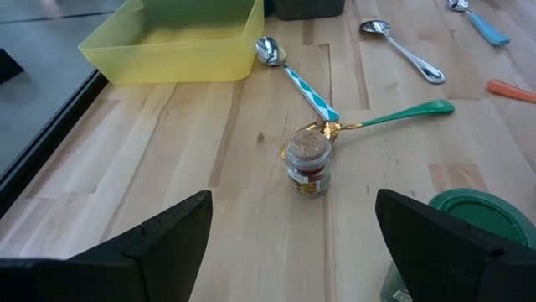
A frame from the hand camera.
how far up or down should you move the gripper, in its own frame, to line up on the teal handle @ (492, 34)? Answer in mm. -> up 82
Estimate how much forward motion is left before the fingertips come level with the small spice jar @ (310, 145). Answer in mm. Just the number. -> 115
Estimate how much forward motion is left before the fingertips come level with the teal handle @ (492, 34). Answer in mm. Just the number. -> 302
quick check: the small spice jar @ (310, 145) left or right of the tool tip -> right
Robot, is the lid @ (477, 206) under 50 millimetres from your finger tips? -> No.
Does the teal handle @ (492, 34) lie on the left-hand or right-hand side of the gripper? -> right
